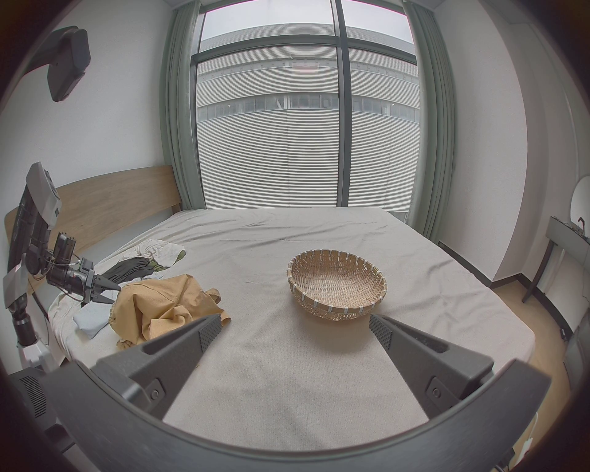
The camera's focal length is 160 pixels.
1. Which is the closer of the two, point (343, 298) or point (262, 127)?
Looking at point (343, 298) and point (262, 127), the camera sits closer to point (343, 298).
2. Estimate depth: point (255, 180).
The estimated depth of point (255, 180) from the camera is 55.6 inches.
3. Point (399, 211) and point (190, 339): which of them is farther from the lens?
Measured from the camera, the farther of point (399, 211) and point (190, 339) is point (399, 211).
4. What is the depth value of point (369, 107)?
Measured from the camera, point (369, 107) is 40.7 inches away.
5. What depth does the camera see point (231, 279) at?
Seen from the camera, point (231, 279) lies at a depth of 20.5 inches.
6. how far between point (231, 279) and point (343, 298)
As the crow flies, point (231, 279) to point (343, 298) is 14.5 inches.
